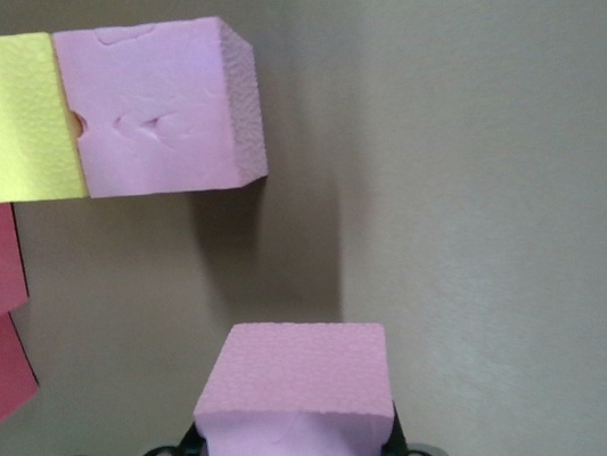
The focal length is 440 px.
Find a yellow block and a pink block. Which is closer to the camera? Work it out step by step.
Yellow block: at (13, 120), depth ~ 16.4 cm
Pink block: at (297, 423), depth ~ 12.0 cm
Compare the depths: 12.0 < 16.4
Closer: pink block
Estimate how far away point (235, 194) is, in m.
0.228
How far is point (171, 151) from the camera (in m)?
0.166
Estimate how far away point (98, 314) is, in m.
0.253
